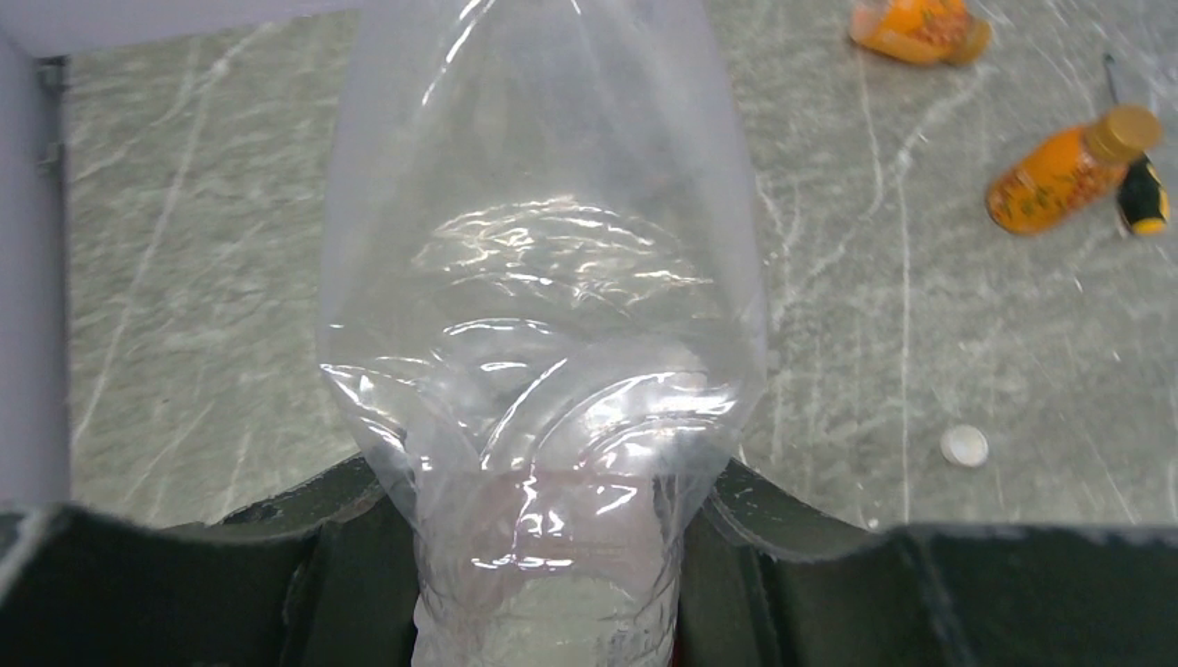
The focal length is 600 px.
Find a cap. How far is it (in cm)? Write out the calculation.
Pixel: (1123, 135)
Endpoints: (1107, 114), (1139, 156)
Size in the image = √((1139 − 1107)² + (156 − 114)²) = 53 px
True size ≈ 3.8 cm
Depth = focal length × true size ÷ size in the image = 600 × 3.8 ÷ 53 = 43.0 cm
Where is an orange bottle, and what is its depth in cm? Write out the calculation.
Pixel: (1073, 170)
Endpoints: (1054, 135), (1094, 200)
Size in the image = √((1094 − 1054)² + (200 − 135)²) = 76 px
True size ≈ 6.1 cm
Depth = focal length × true size ÷ size in the image = 600 × 6.1 ÷ 76 = 48.2 cm
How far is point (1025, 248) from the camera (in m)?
0.533
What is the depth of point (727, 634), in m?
0.070
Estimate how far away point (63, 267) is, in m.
0.501
